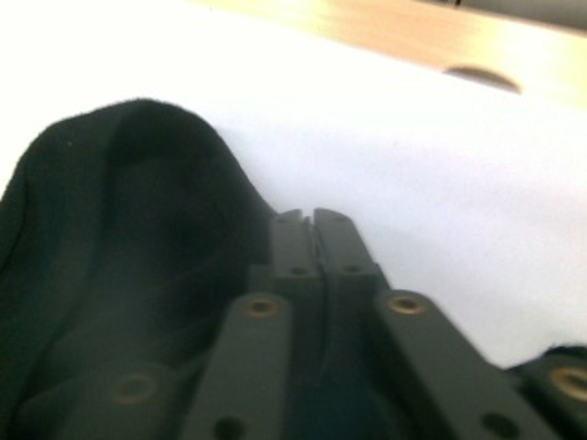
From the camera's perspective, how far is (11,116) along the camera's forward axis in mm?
170

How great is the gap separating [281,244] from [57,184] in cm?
10.0

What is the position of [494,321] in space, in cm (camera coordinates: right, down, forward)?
(6.0, 3.1, 12.2)

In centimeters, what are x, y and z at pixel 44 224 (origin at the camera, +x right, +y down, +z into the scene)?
(-8.5, 0.2, 13.1)

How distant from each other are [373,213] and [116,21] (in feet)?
0.595

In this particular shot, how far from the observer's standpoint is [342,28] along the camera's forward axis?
25.0cm

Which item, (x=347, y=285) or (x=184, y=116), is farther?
(x=184, y=116)

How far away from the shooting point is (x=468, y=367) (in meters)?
0.058

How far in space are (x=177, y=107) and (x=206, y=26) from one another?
0.236 ft

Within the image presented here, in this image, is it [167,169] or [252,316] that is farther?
[167,169]

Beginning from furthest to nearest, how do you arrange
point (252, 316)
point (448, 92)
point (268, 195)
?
point (448, 92), point (268, 195), point (252, 316)

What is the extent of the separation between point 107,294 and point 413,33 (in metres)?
0.228

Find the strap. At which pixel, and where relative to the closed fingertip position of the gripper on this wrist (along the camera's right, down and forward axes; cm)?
[112,228], offset (-6.5, -0.6, 2.2)

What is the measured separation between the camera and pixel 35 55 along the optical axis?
0.194 m

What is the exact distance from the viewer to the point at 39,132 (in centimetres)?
16.4

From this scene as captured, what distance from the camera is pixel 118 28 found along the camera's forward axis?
21.1cm

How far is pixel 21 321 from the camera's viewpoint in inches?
4.18

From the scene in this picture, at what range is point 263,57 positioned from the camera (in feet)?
0.647
